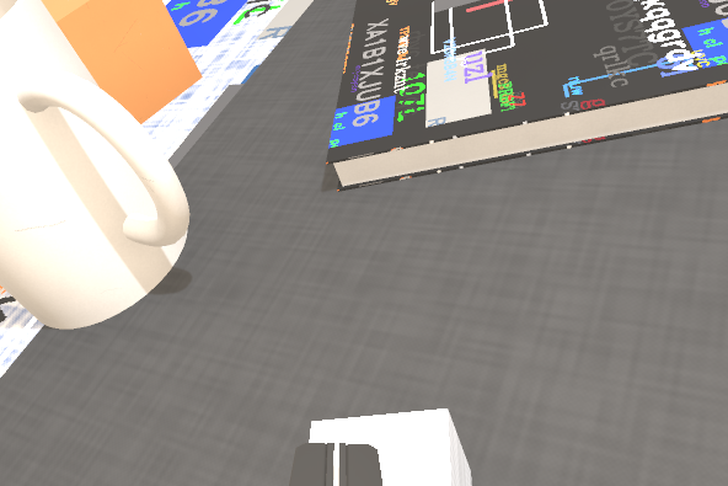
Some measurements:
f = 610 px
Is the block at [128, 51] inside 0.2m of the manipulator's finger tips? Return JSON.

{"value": false}

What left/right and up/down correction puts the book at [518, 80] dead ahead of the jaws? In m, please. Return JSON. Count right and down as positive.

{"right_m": 0.062, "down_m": -0.051}

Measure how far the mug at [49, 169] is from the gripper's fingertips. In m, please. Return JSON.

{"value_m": 0.133}

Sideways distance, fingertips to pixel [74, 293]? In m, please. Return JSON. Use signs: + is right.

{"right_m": -0.094}

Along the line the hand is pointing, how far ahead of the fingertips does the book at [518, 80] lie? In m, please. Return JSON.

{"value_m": 0.137}

